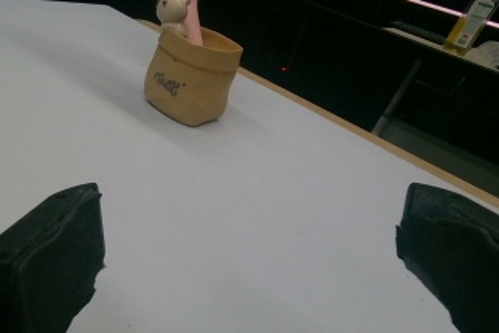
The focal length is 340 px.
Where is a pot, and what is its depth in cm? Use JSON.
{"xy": [191, 75], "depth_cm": 29.9}
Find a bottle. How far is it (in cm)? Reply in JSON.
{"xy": [465, 24], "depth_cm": 105.5}
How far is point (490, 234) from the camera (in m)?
0.064
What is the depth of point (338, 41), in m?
1.652
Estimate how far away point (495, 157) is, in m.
1.416
